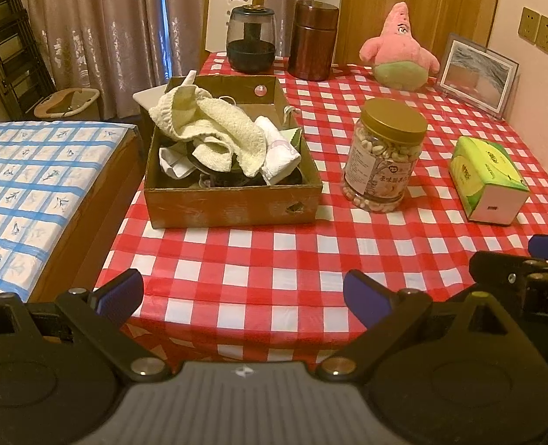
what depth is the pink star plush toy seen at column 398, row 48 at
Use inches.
The distance from the camera to the pink star plush toy seen at column 398, row 48 is 26.9 in.

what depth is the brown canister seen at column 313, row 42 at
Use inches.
The distance from the camera to the brown canister seen at column 313, row 42 is 27.0 in.

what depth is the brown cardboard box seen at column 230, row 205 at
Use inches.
The distance from the camera to the brown cardboard box seen at column 230, row 205 is 15.1 in.

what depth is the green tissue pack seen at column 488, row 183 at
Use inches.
The distance from the camera to the green tissue pack seen at column 488, row 183 is 15.4 in.

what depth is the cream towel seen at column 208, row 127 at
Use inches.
The distance from the camera to the cream towel seen at column 208, row 127 is 17.5 in.

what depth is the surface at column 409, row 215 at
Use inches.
The distance from the camera to the surface at column 409, row 215 is 17.9 in.

